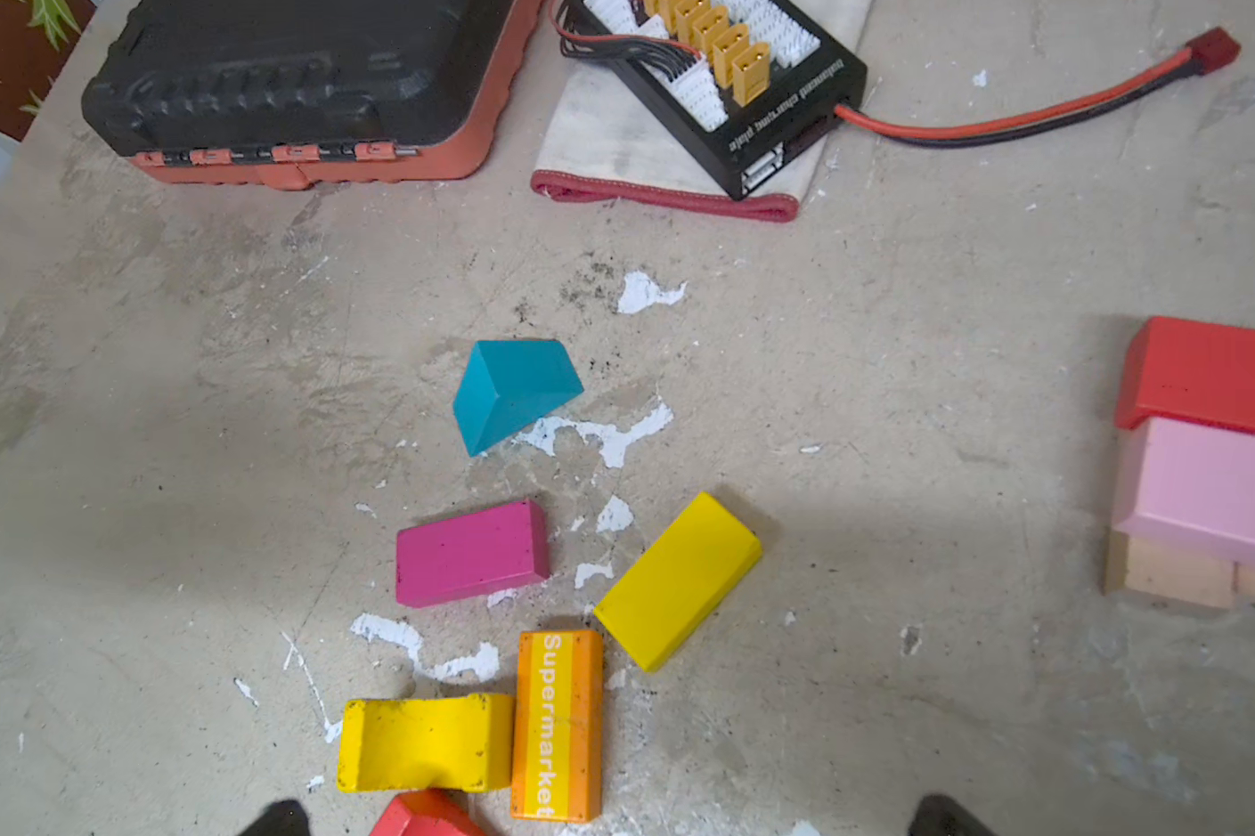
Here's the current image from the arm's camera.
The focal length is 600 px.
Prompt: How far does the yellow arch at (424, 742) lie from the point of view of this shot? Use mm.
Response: 221

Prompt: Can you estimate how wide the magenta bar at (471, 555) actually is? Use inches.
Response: 1.2

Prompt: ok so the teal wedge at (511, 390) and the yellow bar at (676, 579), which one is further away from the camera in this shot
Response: teal wedge

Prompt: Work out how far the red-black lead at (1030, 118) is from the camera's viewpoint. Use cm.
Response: 23.7

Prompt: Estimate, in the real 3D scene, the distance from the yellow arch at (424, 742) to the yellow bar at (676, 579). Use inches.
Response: 4.3

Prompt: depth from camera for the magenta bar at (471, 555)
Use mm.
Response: 236

